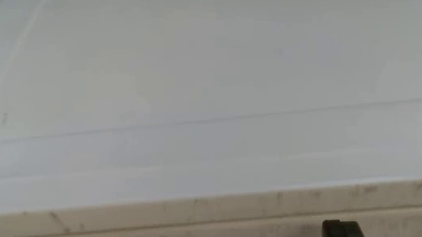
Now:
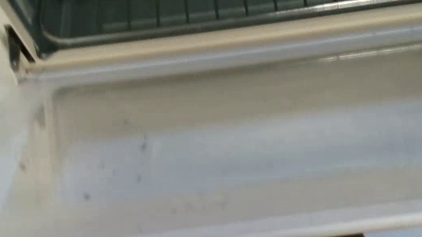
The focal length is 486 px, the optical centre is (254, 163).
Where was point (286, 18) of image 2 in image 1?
out of view
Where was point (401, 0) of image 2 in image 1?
out of view
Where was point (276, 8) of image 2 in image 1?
out of view
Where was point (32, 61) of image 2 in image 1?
out of view
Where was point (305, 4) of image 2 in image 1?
out of view
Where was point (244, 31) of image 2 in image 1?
out of view
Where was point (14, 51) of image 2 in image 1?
out of view
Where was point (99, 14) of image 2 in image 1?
out of view
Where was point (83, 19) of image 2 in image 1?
out of view
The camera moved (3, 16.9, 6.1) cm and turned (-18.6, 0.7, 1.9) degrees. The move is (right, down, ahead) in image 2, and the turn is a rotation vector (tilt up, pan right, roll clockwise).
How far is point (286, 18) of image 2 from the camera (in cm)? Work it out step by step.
Match in image 1: out of view, so can't triangulate
Estimated depth ≈ 38.8 cm
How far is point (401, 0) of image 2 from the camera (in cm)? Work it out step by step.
Match in image 1: out of view, so can't triangulate
Estimated depth ≈ 38.5 cm
